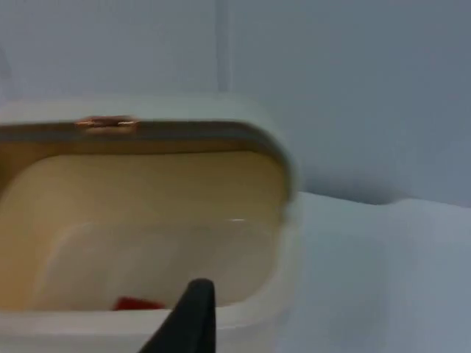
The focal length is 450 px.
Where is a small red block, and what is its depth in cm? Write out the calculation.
Pixel: (137, 303)
Edge pixels: (115, 303), (161, 303)
Apparent size = 161 − 115 = 46 px
Real size ≈ 5.5 cm
Distance = focal length × real size / apparent size = 450 × 5.5 / 46 = 53.8 cm
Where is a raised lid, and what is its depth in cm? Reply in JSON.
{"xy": [155, 125], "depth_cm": 41.8}
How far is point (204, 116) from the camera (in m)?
0.383
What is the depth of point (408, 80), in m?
0.530
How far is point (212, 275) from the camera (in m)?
0.568
